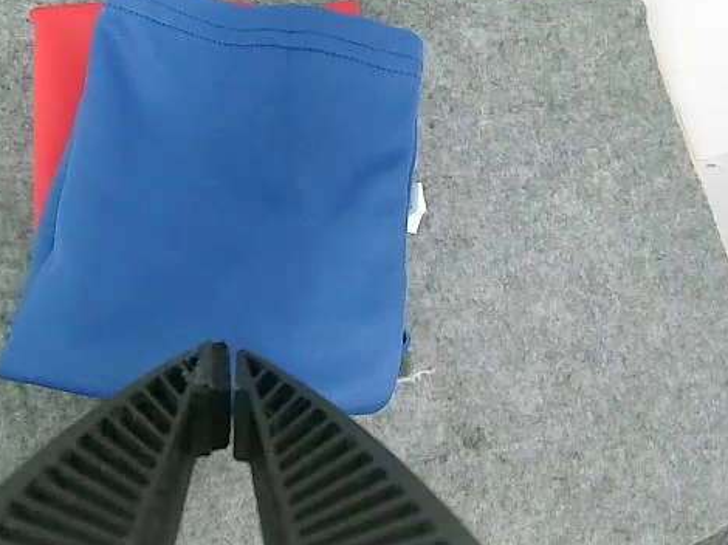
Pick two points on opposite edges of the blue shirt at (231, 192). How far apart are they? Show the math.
Actual size ≈ 17.9 cm
Endpoints: (37, 172), (424, 212)
Apparent size = √((424 − 37)² + (212 − 172)²) = 389 px
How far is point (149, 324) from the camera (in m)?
0.260
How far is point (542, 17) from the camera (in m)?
0.403
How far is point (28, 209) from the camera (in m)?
0.310
